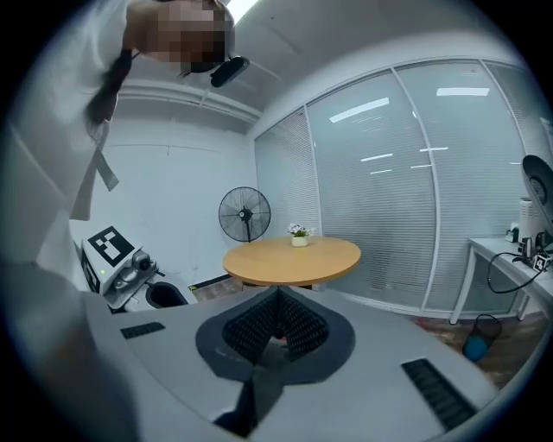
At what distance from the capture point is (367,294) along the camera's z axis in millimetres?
1092

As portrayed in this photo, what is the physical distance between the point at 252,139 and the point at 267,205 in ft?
4.32

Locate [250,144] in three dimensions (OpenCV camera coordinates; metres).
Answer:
(-0.527, -1.428, 2.156)

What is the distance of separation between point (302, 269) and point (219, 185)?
1.86m

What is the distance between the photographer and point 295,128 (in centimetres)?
148.3

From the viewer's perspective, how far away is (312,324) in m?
0.07

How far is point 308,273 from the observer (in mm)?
554

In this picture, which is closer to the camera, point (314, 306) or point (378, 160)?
point (314, 306)

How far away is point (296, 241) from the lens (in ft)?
3.27

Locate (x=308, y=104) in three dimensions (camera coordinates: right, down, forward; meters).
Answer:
(0.374, -1.471, 1.266)

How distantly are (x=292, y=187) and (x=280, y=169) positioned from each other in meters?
0.36

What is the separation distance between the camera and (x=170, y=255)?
1.44 meters

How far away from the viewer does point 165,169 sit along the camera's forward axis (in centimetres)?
139.1

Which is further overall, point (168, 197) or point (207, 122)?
point (207, 122)

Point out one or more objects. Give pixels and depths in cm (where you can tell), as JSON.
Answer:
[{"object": "bag", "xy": [257, 389]}, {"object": "standing fan", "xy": [244, 215], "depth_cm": 179.6}, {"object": "round wooden table", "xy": [294, 255], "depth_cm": 81.6}]

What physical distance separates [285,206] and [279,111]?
4.776 ft

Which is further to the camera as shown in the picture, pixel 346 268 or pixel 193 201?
pixel 193 201

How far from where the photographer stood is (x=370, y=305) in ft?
3.41
